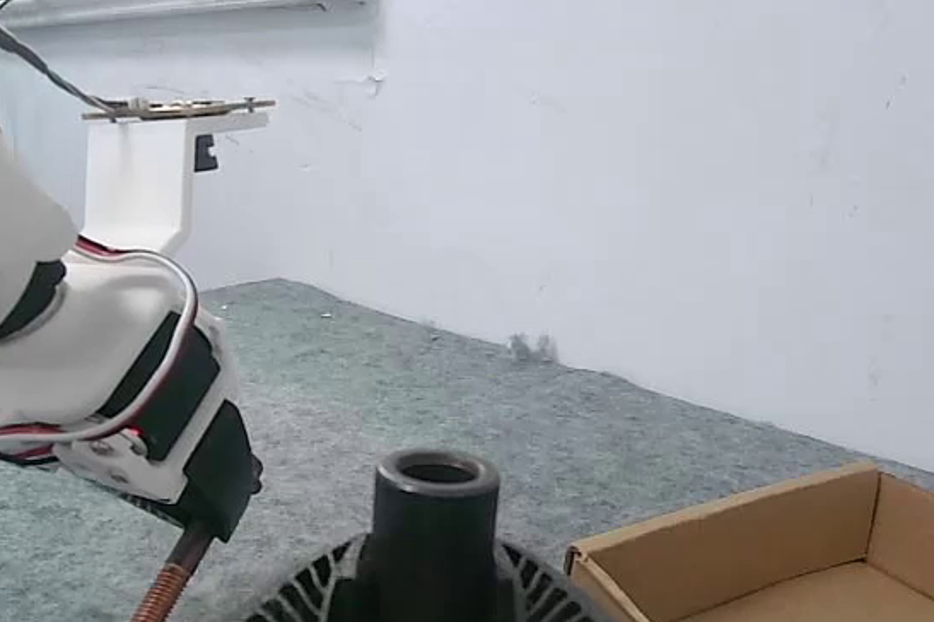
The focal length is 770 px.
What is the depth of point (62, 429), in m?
0.21
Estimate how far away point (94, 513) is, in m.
0.33
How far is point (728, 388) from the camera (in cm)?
51.8
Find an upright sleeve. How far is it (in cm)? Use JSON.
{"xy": [432, 501], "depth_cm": 10.7}
